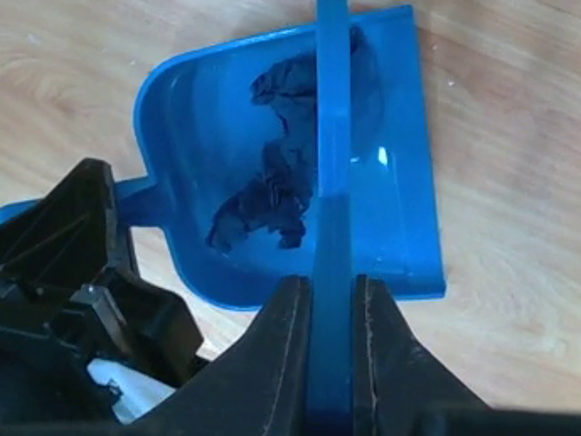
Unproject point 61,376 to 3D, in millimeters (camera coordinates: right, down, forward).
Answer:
(-64, 44, 206)

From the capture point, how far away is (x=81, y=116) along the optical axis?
1.146 feet

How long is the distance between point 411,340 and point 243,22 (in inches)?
8.53

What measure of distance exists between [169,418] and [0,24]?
311mm

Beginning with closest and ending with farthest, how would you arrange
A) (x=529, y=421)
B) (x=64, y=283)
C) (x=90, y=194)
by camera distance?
(x=529, y=421) < (x=64, y=283) < (x=90, y=194)

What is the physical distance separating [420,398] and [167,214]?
0.776 ft

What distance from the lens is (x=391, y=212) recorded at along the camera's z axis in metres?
0.30

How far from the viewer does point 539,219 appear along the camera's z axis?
28.4 centimetres

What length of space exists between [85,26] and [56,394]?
0.18m

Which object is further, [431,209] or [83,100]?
[83,100]

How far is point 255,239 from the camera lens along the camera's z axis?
0.32m

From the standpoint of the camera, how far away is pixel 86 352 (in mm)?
199

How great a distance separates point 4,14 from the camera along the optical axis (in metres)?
0.34

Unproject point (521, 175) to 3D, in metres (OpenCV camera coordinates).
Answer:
(0.091, -0.017, 0.279)

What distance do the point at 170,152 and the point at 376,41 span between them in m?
0.10

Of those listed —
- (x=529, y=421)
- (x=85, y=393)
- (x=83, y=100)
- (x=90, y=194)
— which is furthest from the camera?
(x=83, y=100)

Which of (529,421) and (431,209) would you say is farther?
(431,209)

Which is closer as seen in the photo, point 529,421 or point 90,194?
point 529,421

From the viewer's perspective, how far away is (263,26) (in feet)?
0.96

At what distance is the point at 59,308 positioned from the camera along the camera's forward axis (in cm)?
20.0

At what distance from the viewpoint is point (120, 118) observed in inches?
13.43

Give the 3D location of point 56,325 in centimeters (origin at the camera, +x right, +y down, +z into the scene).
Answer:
(-6.3, 2.9, 20.0)

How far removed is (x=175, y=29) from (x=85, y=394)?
0.17 m
